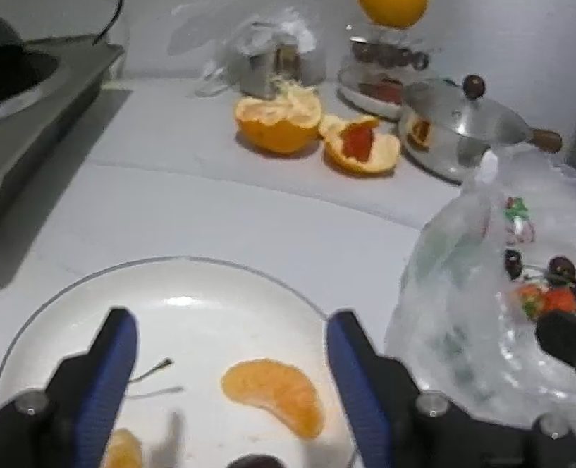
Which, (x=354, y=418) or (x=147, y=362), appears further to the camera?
(x=147, y=362)

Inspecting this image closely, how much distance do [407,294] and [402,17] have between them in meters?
0.386

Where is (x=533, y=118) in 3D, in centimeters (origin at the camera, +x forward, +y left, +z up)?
(78.8, -52.7, 23.2)

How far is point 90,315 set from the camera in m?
0.232

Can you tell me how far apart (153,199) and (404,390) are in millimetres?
322

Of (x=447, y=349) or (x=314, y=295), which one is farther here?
(x=314, y=295)

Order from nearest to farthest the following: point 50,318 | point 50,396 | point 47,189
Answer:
point 50,396, point 50,318, point 47,189

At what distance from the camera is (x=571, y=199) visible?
0.321 metres

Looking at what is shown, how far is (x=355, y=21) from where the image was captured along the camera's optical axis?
52.6 centimetres

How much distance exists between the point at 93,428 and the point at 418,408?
6.6cm

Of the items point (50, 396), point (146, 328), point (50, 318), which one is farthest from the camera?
point (146, 328)

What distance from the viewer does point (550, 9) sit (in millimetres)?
645

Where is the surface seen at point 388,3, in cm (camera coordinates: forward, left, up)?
(47.7, -13.4, 28.4)

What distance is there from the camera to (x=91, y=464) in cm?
7.2

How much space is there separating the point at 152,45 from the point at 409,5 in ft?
1.265

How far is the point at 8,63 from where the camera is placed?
0.397m

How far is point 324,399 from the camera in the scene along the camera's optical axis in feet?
0.695

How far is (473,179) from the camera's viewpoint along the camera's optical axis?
0.331 meters

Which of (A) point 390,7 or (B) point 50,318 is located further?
(A) point 390,7

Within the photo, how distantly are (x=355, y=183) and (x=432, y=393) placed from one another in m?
0.355

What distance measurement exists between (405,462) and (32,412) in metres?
0.072

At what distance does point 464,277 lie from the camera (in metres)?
0.250

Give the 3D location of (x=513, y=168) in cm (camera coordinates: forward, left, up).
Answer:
(32.5, -19.1, 5.2)
